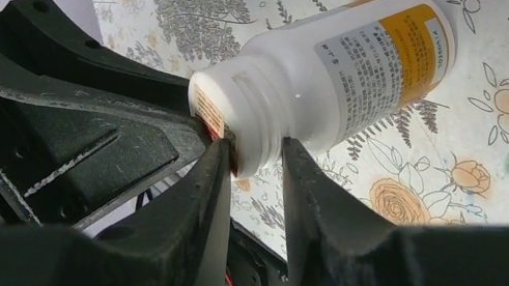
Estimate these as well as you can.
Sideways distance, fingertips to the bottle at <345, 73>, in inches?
Looks like 1.2 inches to the right.

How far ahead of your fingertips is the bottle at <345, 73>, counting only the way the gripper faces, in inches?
The bottle at <345, 73> is 0.8 inches ahead.

